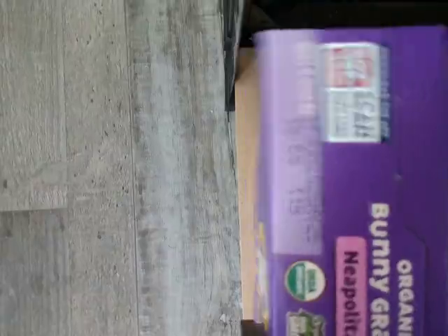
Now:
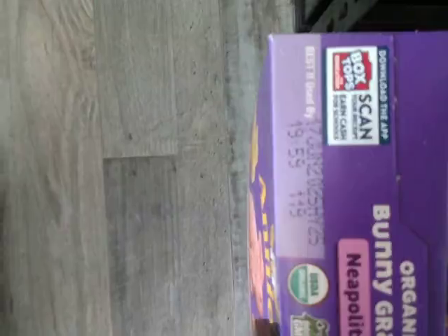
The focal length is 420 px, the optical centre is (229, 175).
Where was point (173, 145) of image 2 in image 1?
[62, 194]
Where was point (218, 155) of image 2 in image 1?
[123, 208]
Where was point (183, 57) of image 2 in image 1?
[78, 81]
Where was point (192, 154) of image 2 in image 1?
[87, 206]
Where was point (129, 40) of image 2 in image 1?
[8, 60]
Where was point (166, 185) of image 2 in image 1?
[51, 248]
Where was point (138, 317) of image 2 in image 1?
out of view
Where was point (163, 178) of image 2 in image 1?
[47, 239]
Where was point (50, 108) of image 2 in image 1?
out of view
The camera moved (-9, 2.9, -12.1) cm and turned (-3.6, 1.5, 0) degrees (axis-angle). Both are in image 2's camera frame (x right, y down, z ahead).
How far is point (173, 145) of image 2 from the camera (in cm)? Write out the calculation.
Same point in image 1: (62, 194)
Lens distortion: small
Without the rotation = (62, 194) rotated by (3.6, -1.5, 0) degrees = (49, 168)
Disparity in x = 49 - 173 = -124 px
Pixels from centre = 49 - 229 = -180 px
Depth = (focal length · move right - pixels from centre · move ahead) / disparity = (420 · (-9) - (-180) · (-12.1)) / (-124) = (-3780 - 2178) / (-124) = -5958 / (-124) = 48.0 cm
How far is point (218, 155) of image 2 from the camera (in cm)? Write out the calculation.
Same point in image 1: (123, 208)
Lens distortion: small
Without the rotation = (123, 208) rotated by (3.6, -1.5, 0) degrees = (112, 182)
Disparity in x = 112 - 218 = -106 px
Pixels from centre = 112 - 229 = -117 px
Depth = (focal length · move right - pixels from centre · move ahead) / disparity = (420 · (-9) - (-117) · (-12.1)) / (-106) = (-3780 - 1415.7) / (-106) = -5195.7 / (-106) = 49.0 cm
